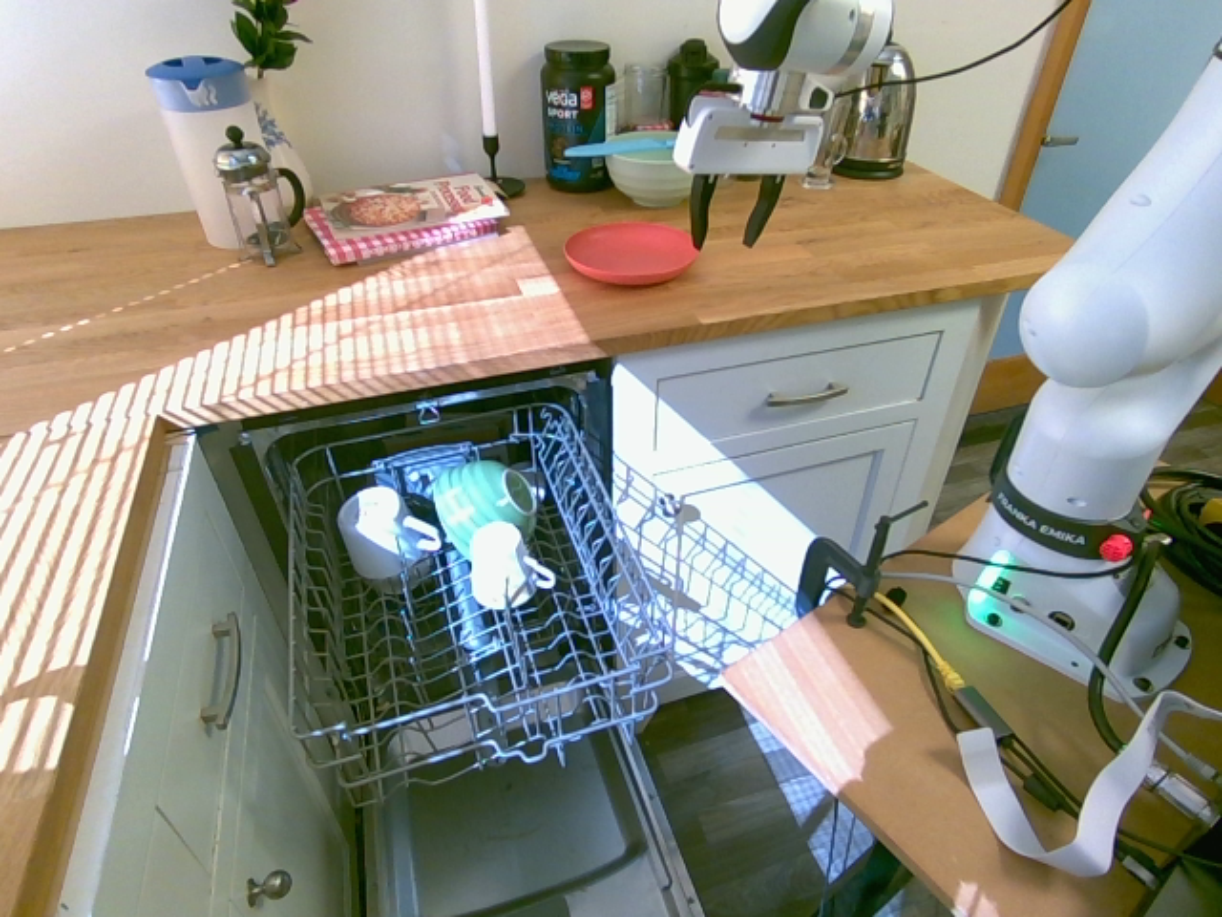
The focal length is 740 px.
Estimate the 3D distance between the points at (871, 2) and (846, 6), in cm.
3.1
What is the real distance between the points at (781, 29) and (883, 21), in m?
0.12
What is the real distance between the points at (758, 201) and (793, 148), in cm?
7.5
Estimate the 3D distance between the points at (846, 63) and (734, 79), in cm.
13.8
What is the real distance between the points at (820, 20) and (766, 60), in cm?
5.7
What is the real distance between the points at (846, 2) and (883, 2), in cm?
4.6
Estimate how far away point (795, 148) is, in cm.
90.4
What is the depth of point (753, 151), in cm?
87.6
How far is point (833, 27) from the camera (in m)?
0.69
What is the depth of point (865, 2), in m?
0.70
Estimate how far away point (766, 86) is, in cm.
81.3
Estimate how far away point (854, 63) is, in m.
0.74
